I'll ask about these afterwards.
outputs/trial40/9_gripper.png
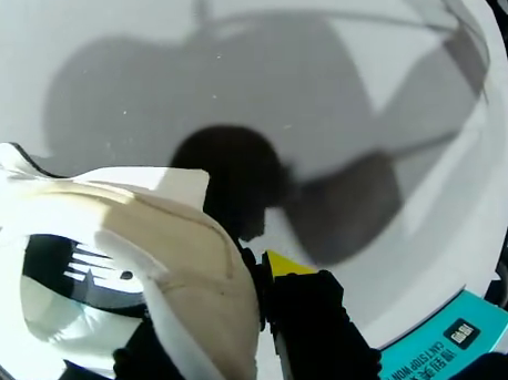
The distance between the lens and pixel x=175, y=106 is 13 cm.
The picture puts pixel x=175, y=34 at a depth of 12 cm.
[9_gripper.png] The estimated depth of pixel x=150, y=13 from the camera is 11 cm.
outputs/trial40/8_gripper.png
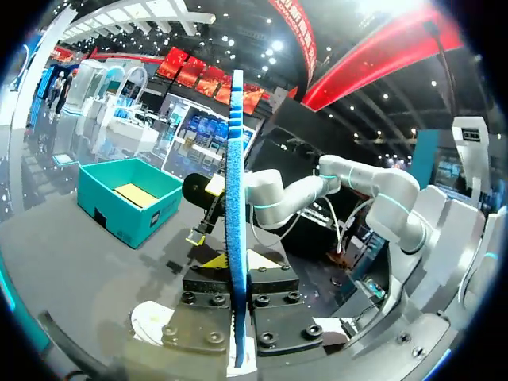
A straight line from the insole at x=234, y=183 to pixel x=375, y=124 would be 654 cm long.
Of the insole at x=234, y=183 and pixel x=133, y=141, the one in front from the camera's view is the insole at x=234, y=183.
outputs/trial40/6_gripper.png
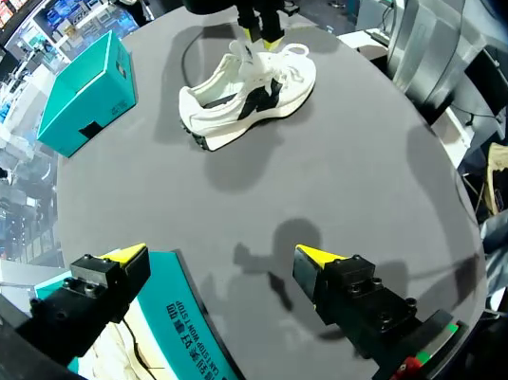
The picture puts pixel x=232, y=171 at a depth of 35 cm.
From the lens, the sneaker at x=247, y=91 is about 29 cm away.
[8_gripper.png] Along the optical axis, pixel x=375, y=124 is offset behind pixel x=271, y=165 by 173 cm.
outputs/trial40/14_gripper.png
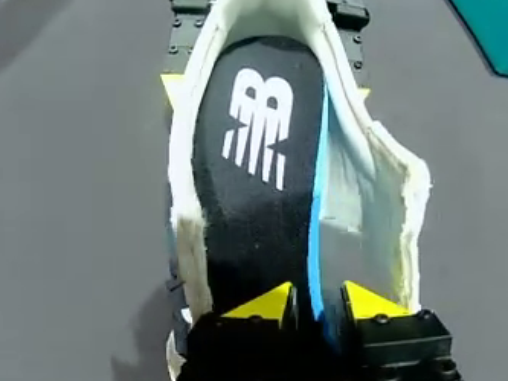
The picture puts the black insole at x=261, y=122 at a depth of 13 cm.
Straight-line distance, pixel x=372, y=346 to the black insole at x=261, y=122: 9 cm.
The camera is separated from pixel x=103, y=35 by 25 cm.
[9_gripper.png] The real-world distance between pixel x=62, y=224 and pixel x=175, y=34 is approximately 12 cm.
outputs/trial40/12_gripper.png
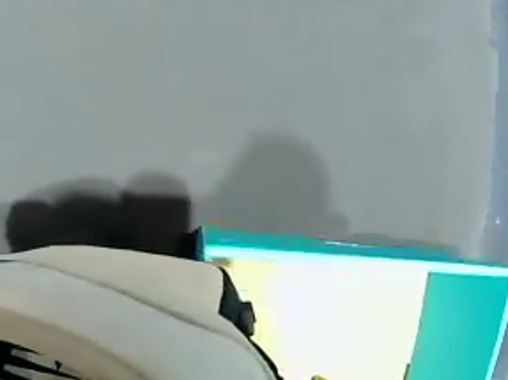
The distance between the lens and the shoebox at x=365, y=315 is 41 cm.
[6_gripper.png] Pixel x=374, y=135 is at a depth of 34 cm.
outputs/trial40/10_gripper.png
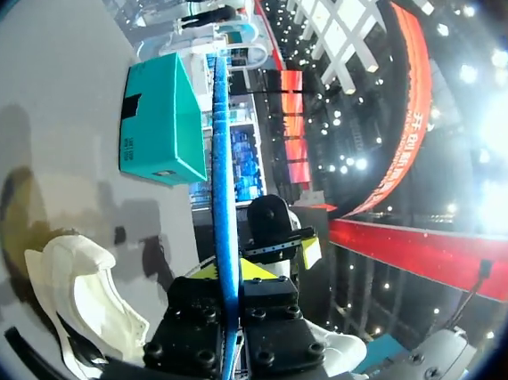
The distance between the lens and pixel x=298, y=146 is 629 cm.
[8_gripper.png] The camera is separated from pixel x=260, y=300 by 6 cm.
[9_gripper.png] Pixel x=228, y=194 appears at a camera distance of 14 cm.
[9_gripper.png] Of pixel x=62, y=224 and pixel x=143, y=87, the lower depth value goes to pixel x=62, y=224.
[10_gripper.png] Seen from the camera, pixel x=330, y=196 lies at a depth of 607 cm.
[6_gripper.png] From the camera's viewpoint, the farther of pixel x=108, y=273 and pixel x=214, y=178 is pixel x=214, y=178.
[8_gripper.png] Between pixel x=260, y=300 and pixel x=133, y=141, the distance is 531 cm.
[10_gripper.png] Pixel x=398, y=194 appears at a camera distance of 376 cm.
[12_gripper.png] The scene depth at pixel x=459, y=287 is 37 cm.
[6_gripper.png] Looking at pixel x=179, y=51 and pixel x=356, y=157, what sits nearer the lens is pixel x=356, y=157.
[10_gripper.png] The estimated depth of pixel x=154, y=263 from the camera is 44 cm.
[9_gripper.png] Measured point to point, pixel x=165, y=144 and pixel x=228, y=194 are 5 cm apart.
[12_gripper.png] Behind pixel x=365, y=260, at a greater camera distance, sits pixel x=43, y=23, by 9 cm.
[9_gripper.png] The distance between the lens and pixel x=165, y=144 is 13 cm.
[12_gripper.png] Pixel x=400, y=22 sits 43 cm from the camera.
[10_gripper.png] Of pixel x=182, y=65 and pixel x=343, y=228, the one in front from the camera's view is pixel x=182, y=65.
